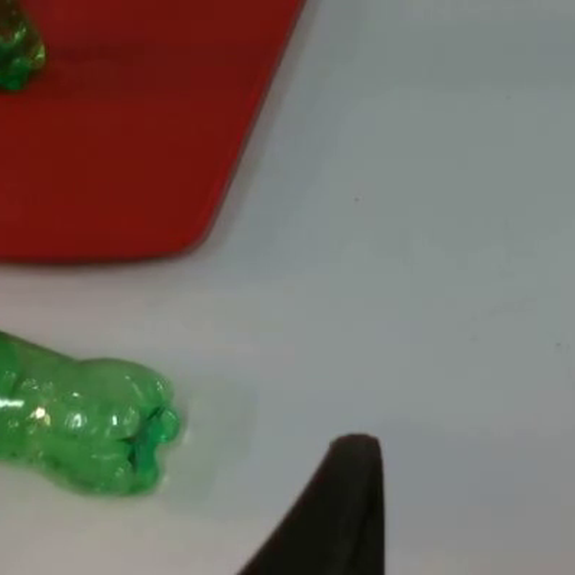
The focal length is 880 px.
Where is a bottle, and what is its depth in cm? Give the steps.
Location: (85, 422)
Edges: (45, 472), (73, 358)
Apparent size = √((73 − 45)² + (472 − 358)²) = 117 px
Actual size ≈ 5.1 cm
Distance from the camera = focal length × actual size / apparent size = 880 × 5.1 / 117 = 38.4 cm
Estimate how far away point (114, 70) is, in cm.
61.7
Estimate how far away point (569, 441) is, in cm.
42.3
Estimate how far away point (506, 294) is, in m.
0.48
